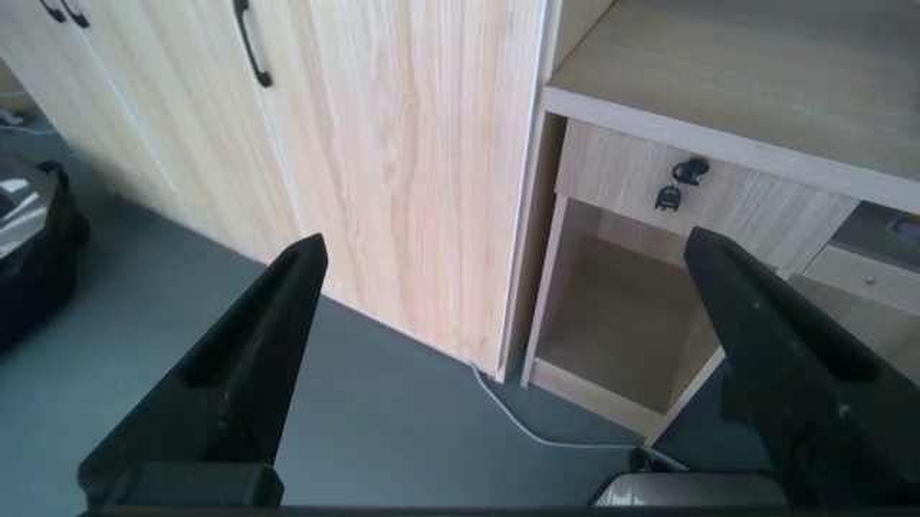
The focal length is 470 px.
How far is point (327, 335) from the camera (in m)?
1.099
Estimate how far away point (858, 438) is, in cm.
7.1
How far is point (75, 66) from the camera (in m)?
0.871
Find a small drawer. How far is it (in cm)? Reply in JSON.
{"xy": [778, 214], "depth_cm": 48.5}
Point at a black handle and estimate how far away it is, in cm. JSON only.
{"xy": [263, 76], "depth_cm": 65.0}
